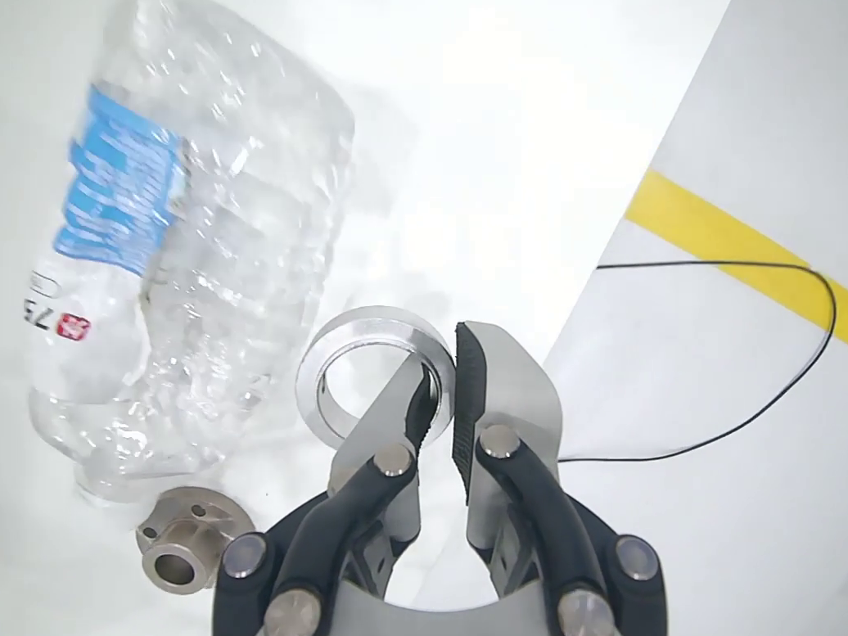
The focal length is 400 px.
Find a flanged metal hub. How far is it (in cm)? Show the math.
Pixel: (187, 543)
Edge pixels: (154, 584), (220, 494)
Apparent span = sqrt((220 - 154)^2 + (584 - 494)^2) = 112 px
True span ≈ 4.5 cm
Distance from the camera = focal length * true span / apparent span = 400 * 4.5 / 112 = 16.1 cm
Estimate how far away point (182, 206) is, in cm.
10.0
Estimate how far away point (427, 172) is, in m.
0.15
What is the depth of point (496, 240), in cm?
15.8
